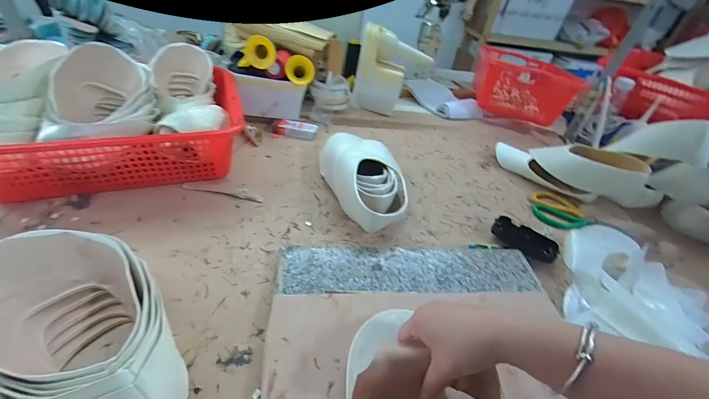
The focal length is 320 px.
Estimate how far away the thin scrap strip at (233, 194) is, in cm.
57.8
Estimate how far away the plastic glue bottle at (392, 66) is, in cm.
82.6
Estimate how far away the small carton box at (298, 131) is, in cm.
77.4
